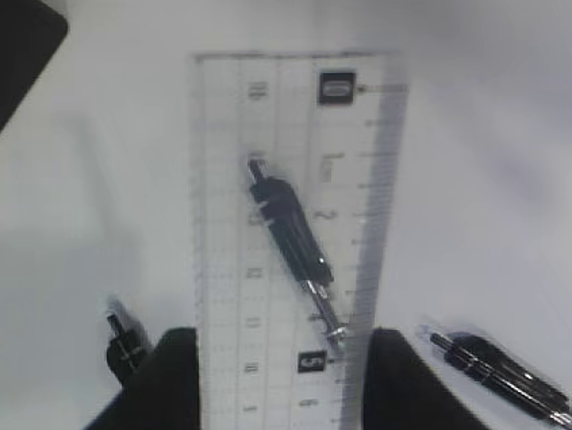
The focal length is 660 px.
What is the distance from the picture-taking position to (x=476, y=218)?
0.888 ft

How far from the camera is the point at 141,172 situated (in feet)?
0.90

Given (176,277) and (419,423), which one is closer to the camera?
(419,423)

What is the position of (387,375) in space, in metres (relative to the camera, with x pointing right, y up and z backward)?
(0.015, -0.024, -0.100)

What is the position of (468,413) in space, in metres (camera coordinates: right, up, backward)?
(0.024, -0.027, -0.091)

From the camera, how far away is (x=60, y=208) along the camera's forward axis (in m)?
0.28

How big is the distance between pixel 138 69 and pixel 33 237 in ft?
0.27

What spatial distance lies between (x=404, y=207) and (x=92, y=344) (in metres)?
0.14

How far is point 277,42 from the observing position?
0.27m

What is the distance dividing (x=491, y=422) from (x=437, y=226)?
8.2 cm

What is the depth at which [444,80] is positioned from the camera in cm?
26.9

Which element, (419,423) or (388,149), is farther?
(388,149)

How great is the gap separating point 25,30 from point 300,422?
18.7 centimetres

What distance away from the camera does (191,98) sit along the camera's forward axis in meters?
0.27

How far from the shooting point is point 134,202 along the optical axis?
27.5 cm

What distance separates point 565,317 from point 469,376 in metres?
0.04

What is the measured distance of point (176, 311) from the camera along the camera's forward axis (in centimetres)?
27.7

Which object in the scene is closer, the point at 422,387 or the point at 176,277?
the point at 422,387

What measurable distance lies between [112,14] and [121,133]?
4.9 cm

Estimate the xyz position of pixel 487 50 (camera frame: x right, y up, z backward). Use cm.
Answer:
(8.1, 6.6, -26.8)

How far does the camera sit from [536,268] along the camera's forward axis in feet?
0.89
